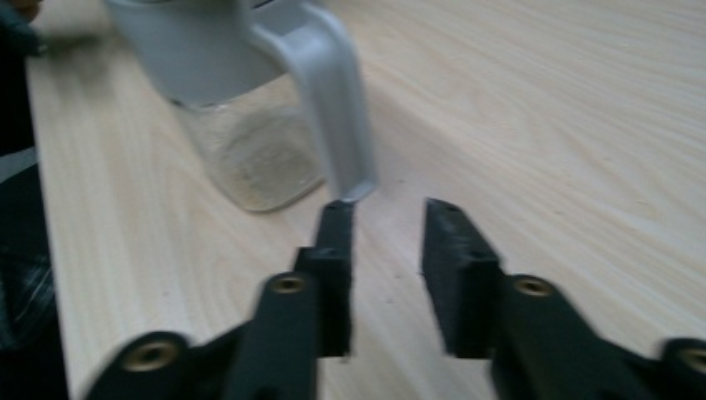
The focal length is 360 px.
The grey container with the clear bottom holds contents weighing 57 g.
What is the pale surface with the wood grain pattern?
A table top
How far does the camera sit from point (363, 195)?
0.153 meters
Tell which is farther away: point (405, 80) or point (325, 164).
point (405, 80)
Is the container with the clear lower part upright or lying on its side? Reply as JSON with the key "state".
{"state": "upright"}
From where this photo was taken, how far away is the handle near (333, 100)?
0.121 meters
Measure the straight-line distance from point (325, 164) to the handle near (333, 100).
0.024 meters
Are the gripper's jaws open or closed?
Open
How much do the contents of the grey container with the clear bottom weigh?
57 g
